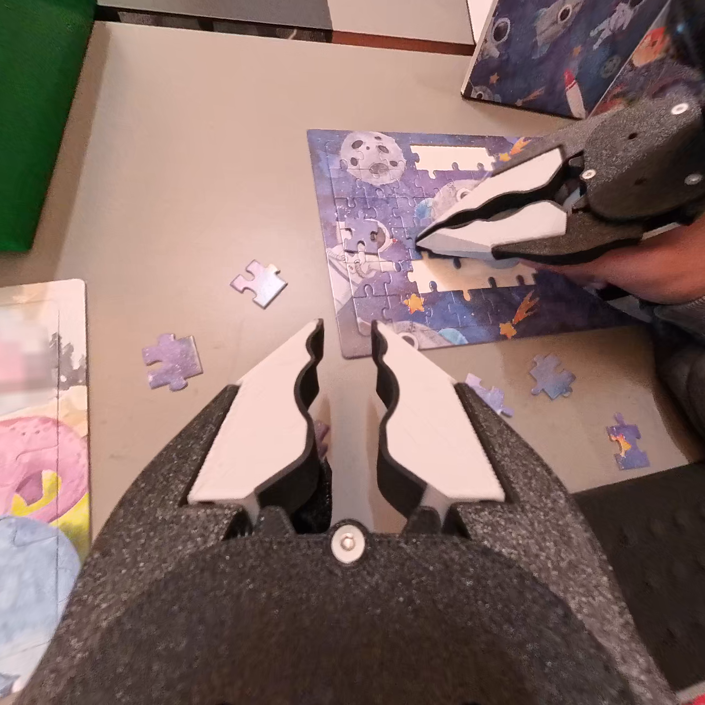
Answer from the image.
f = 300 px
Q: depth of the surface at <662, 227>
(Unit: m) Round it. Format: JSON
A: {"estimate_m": 0.16}
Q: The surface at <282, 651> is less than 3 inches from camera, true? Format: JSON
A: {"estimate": true}
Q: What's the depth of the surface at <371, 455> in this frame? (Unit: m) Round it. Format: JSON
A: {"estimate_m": 0.20}
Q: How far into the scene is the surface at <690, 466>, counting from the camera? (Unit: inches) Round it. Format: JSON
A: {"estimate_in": 9}
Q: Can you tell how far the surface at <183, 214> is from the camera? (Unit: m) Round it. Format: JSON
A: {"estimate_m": 0.22}
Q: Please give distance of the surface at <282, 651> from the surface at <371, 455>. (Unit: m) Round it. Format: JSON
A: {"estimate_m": 0.16}
